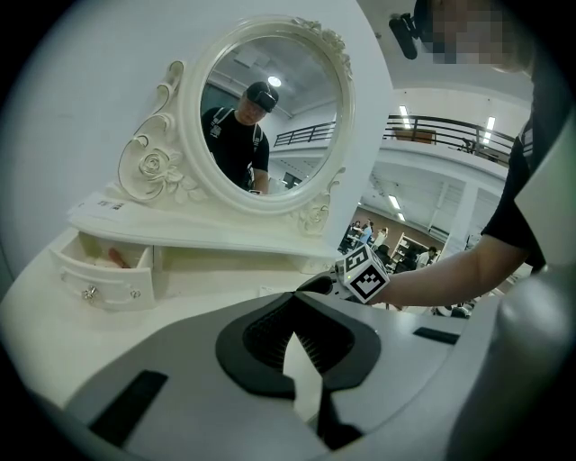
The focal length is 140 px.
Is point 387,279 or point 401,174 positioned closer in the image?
point 387,279

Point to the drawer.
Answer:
(103,275)

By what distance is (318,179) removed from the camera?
469mm

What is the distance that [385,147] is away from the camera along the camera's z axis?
2071 millimetres

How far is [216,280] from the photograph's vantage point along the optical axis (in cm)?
26.6

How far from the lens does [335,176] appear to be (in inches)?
19.50

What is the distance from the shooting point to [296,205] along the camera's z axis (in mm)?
448

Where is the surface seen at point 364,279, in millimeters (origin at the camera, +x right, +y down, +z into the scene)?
(134, 93, 219)

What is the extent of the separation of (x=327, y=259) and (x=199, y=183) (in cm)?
46.2

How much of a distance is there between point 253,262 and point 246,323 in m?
0.347

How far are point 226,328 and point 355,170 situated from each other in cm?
70.6

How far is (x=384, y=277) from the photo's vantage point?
21.4 centimetres

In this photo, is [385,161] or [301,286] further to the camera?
[385,161]

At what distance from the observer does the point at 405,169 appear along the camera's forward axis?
6.603 ft

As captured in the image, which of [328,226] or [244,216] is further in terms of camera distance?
[328,226]

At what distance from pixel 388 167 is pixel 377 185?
1147 millimetres

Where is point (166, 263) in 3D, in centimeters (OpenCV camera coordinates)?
(-26.3, 7.6, 23.0)

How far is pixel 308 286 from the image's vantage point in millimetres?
326
